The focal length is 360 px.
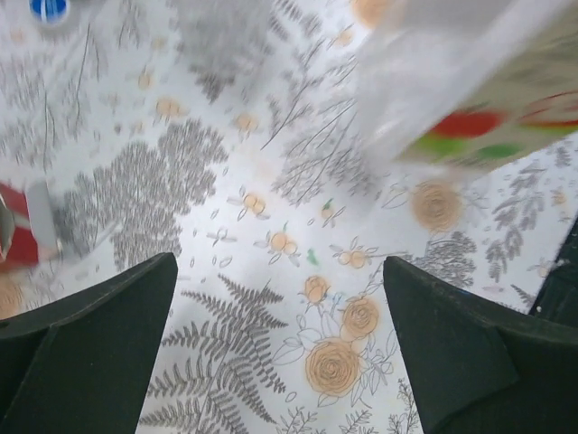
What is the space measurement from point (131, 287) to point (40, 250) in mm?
177

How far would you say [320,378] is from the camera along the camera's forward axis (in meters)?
0.252

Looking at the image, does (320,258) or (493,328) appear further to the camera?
(320,258)

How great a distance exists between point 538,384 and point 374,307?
205 mm

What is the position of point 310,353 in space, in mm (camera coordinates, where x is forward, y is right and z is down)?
(254, 20, 96)

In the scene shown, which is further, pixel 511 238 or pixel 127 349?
pixel 511 238

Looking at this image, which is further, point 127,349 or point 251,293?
point 251,293

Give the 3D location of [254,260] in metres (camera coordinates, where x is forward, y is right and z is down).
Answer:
(0.257, -0.020, 0.029)

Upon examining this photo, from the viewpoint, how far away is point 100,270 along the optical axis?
244mm

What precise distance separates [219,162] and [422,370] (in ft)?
0.650

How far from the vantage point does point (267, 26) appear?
280 mm

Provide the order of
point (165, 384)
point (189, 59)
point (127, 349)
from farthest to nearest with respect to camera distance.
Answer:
point (189, 59), point (165, 384), point (127, 349)

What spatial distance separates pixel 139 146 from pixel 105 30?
0.095 metres

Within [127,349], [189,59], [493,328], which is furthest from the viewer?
[189,59]

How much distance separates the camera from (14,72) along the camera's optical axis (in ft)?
0.831

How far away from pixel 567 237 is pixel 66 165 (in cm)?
39.7

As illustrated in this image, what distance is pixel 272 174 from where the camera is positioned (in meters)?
0.266

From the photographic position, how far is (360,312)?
0.858 feet

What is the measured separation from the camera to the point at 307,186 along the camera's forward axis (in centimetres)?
26.8

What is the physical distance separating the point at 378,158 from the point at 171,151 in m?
0.159

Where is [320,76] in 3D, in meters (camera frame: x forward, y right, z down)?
(0.280, 0.030, -0.114)

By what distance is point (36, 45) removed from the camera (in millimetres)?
257

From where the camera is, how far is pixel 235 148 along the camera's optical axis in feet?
0.870
